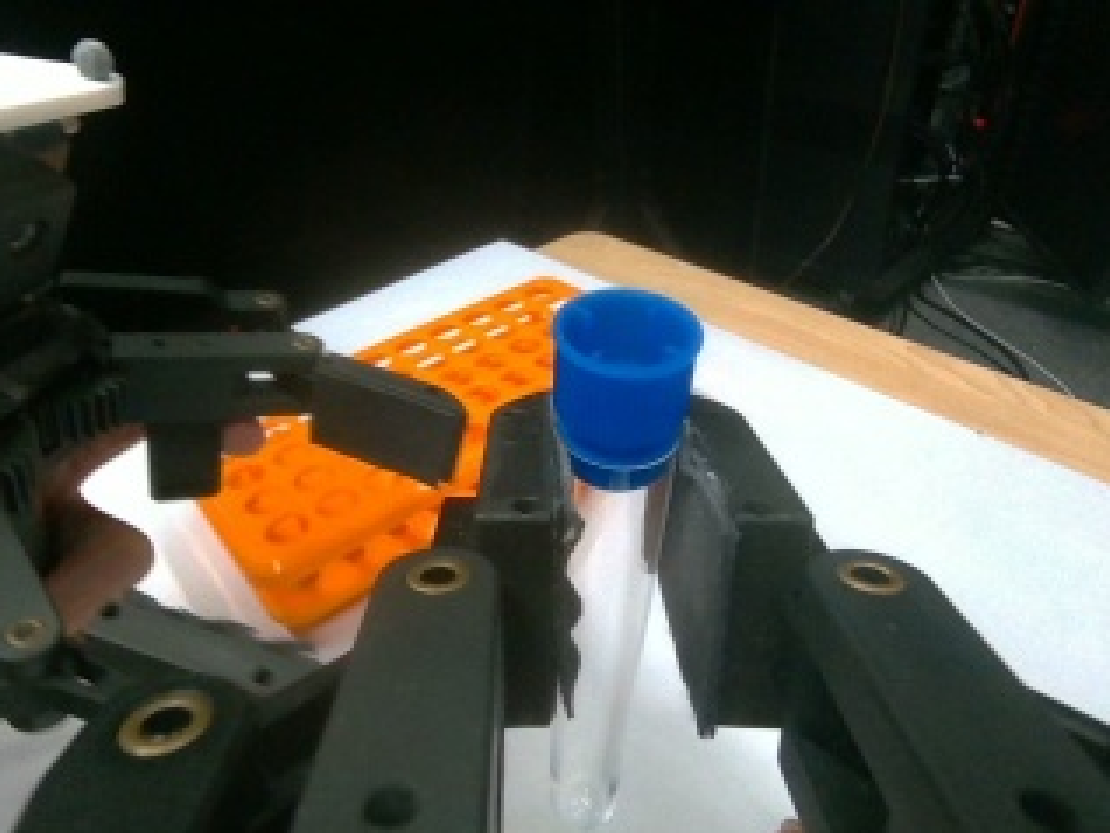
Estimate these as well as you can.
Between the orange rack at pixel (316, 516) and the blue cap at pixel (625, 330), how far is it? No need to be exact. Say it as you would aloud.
twenty-six centimetres
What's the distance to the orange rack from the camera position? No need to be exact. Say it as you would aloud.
thirty-one centimetres
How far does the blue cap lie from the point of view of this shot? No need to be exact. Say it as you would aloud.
seven centimetres
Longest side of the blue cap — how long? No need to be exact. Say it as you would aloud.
two centimetres
